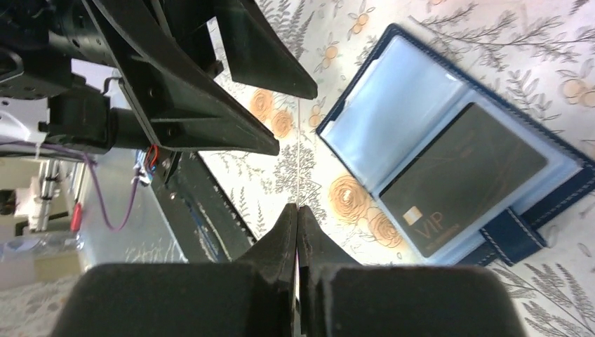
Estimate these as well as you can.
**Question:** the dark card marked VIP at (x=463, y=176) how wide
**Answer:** 5.2cm

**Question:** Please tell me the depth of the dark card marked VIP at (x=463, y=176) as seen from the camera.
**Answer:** 17.8cm

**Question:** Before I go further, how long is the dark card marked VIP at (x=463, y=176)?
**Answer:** 8.3cm

